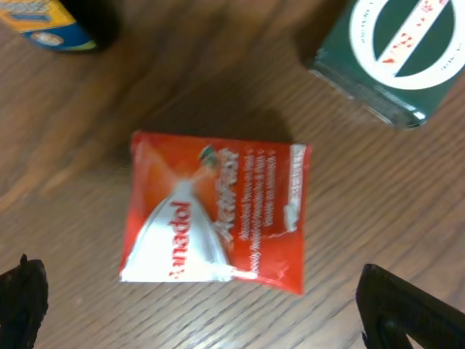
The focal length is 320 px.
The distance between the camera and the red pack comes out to 14 cm.
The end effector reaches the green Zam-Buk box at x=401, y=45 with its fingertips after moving 9 cm right, 7 cm up and 8 cm forward.
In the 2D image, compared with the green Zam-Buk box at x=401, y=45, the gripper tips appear lower.
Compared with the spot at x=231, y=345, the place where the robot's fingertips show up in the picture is higher.
